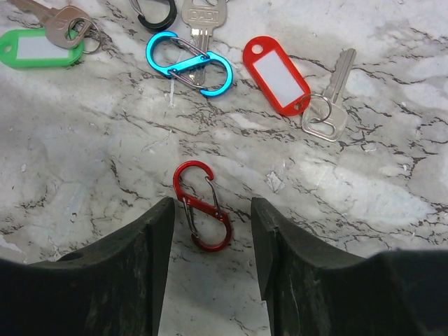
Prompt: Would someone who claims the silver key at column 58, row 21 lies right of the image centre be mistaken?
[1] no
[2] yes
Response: 2

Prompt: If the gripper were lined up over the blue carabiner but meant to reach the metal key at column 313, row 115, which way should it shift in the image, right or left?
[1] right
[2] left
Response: 1

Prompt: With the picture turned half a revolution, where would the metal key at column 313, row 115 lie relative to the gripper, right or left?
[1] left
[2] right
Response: 1

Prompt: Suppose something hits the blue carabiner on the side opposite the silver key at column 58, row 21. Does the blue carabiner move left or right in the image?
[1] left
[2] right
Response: 1

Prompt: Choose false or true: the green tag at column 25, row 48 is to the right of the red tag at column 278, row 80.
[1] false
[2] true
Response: 1

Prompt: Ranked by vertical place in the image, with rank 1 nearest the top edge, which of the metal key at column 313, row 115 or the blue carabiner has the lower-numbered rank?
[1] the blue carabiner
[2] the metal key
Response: 1

